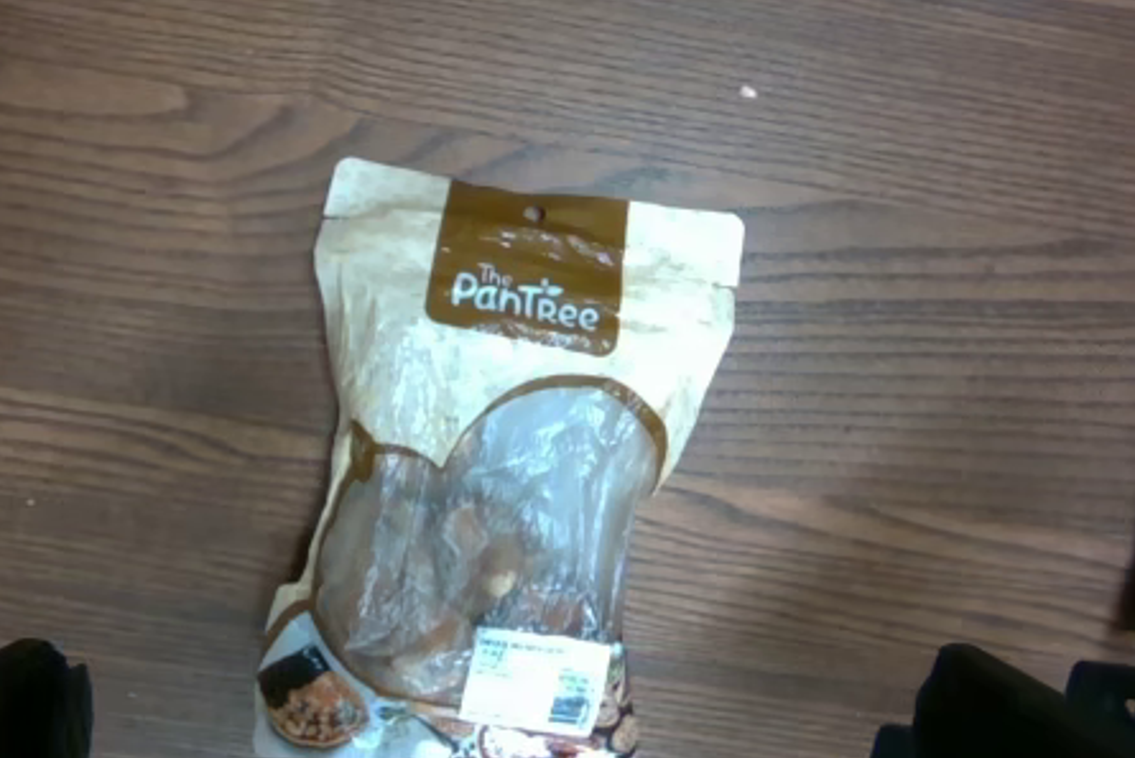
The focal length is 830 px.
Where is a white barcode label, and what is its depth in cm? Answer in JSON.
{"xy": [536, 677], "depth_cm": 29.5}
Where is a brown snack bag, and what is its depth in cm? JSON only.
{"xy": [531, 307], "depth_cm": 29.7}
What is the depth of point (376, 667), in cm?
29.7
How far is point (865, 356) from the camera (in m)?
0.337
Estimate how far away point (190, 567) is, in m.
0.322
